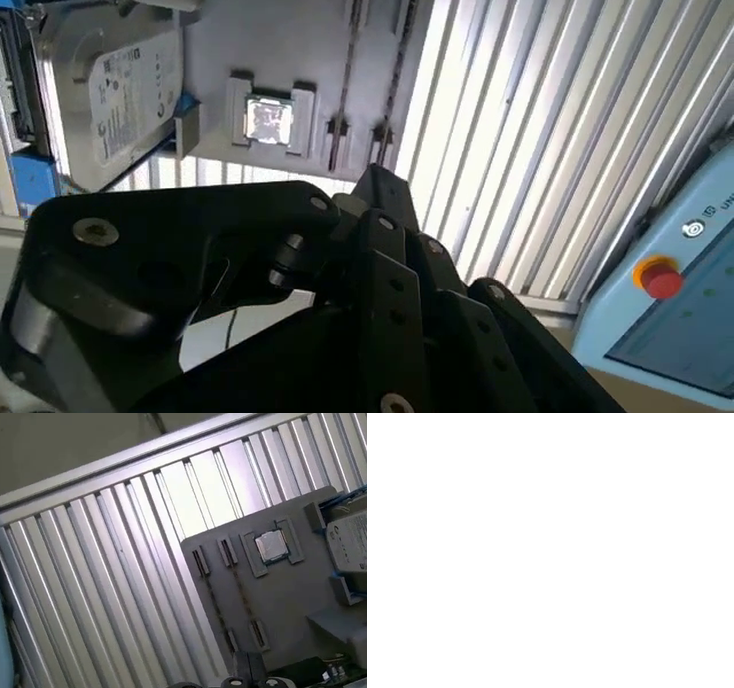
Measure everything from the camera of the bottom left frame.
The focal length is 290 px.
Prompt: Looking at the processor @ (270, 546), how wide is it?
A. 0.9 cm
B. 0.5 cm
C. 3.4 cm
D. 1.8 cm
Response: C

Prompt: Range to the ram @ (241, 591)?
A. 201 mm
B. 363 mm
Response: B

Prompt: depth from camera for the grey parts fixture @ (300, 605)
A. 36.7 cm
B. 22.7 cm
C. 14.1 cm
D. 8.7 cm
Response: A

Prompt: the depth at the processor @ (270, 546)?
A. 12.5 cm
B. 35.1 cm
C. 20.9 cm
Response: B

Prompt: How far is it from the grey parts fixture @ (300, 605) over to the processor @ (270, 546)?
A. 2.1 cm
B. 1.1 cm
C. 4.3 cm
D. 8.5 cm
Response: D

